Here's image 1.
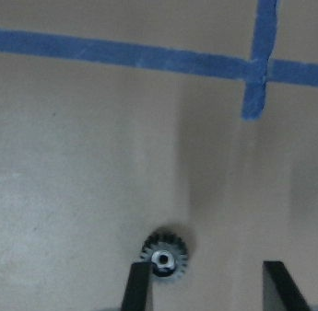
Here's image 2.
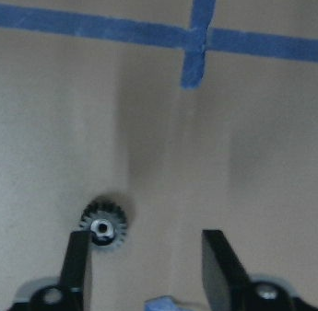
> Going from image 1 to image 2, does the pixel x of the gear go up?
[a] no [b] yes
[a] no
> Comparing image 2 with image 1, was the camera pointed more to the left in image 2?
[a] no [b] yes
[a] no
